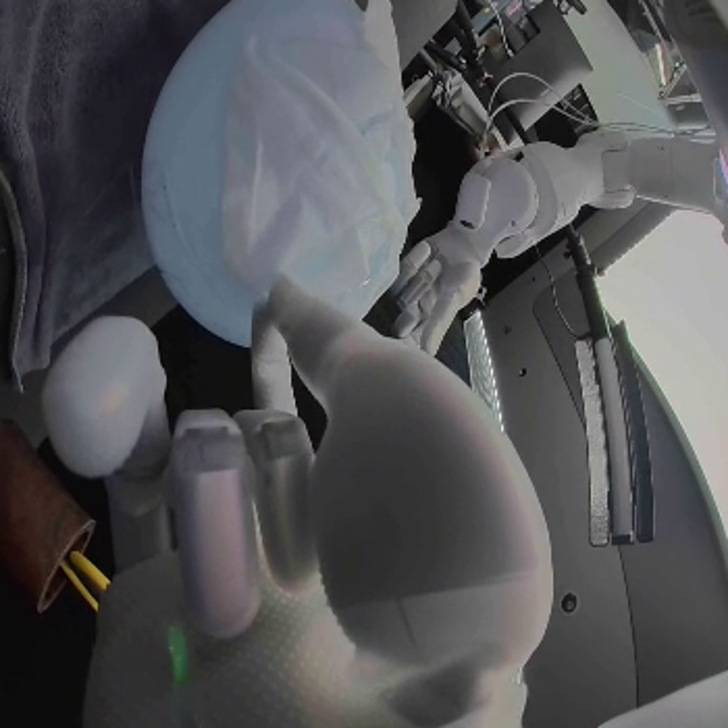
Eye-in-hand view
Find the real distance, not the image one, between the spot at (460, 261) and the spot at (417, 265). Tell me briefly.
The spot at (460, 261) and the spot at (417, 265) are 0.2ft apart.
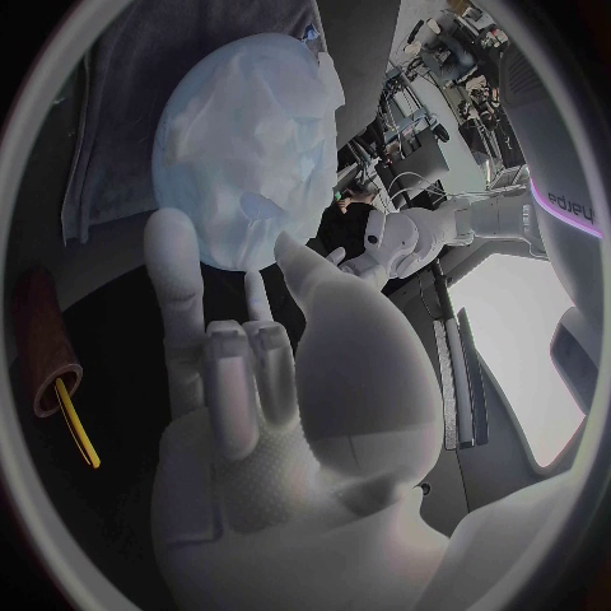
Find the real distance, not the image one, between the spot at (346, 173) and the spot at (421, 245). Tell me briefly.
The spot at (346, 173) and the spot at (421, 245) are 4.2ft apart.
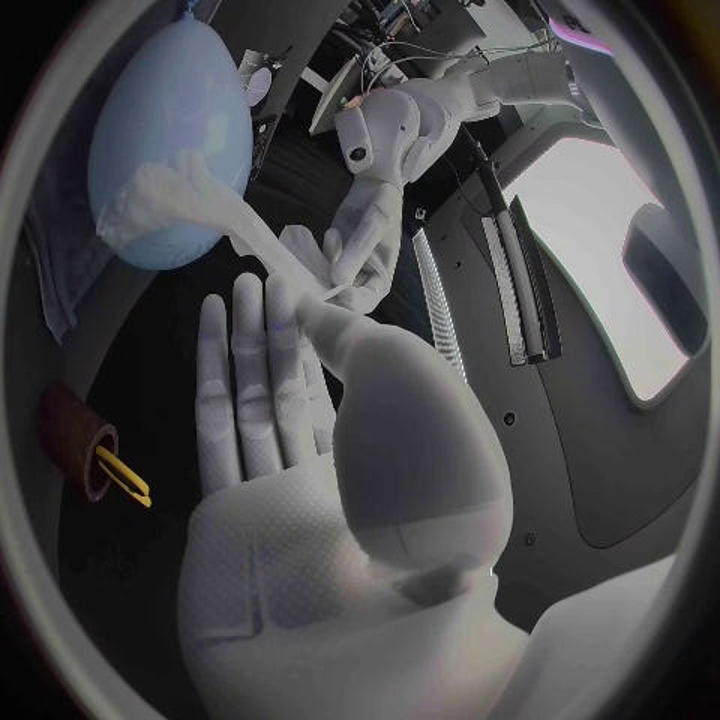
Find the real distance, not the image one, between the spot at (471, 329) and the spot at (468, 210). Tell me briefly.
The spot at (471, 329) and the spot at (468, 210) are 4.6ft apart.
